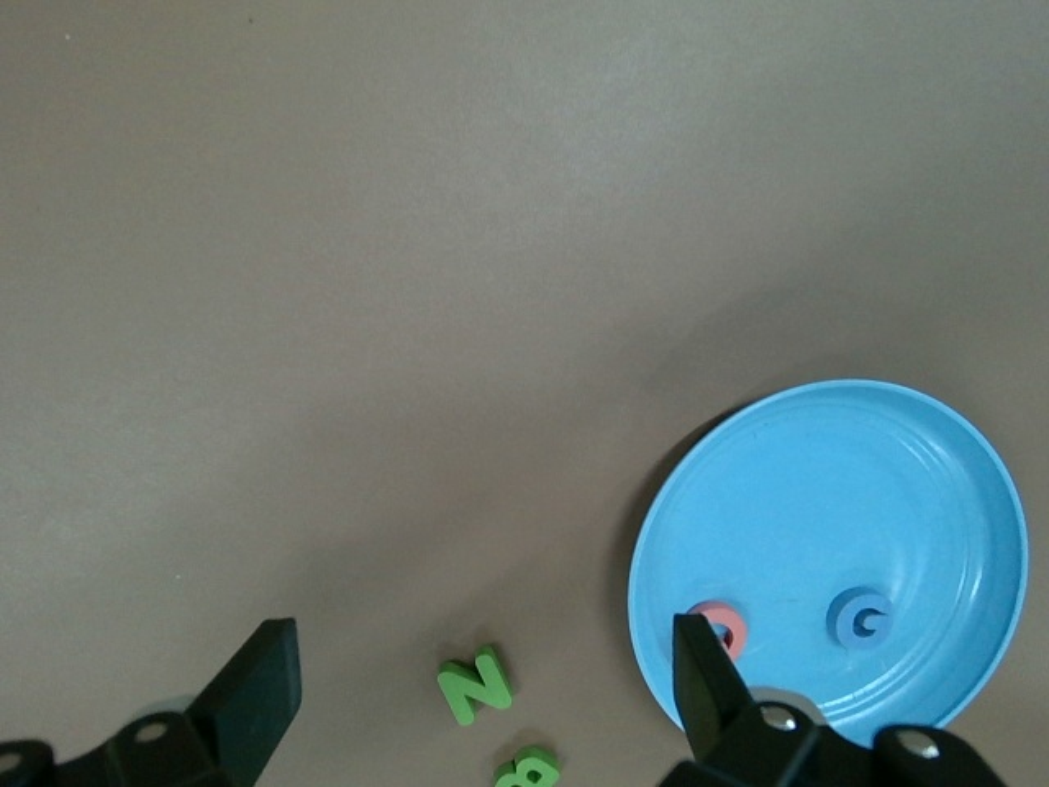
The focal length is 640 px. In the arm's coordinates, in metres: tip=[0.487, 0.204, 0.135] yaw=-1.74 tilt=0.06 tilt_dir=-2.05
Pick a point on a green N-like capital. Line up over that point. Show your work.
Green N-like capital: pixel (477, 682)
Going straight down, the gripper lands at: (486, 481)
Gap right in the image ≈ -0.006 m
Gap up in the image ≈ -0.099 m
Image right, in the arm's axes = (cos(yaw), sin(yaw)) = (cos(-1.74), sin(-1.74)) = (-0.168, -0.986)
Image up, in the arm's axes = (-sin(yaw), cos(yaw)) = (0.986, -0.168)
Move = gap right · image right + gap up · image up = -0.006 · (-0.168, -0.986) + (-0.099) · (0.986, -0.168) = (-0.097, 0.023) m
New position = tip + move = (0.487, 0.204) + (-0.097, 0.023) = (0.390, 0.227) m
Distance to move = √((-0.097)² + 0.023²) = 0.100 m
Already lined up (within 0.02 m)? 0.100 ≥ 0.02, so no
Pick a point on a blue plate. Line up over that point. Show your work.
Blue plate: pixel (853, 494)
Going straight down, the gripper lands at: (486, 481)
Gap right in the image ≈ 0.183 m
Gap up in the image ≈ -0.011 m
Image right, in the arm's axes = (cos(yaw), sin(yaw)) = (cos(-1.74), sin(-1.74)) = (-0.168, -0.986)
Image up, in the arm's axes = (-sin(yaw), cos(yaw)) = (0.986, -0.168)
Move = gap right · image right + gap up · image up = 0.183 · (-0.168, -0.986) + (-0.011) · (0.986, -0.168) = (-0.042, -0.179) m
New position = tip + move = (0.487, 0.204) + (-0.042, -0.179) = (0.445, 0.025) m
Distance to move = √((-0.042)² + (-0.179)²) = 0.184 m
Already lined up (within 0.02 m)? 0.184 ≥ 0.02, so no
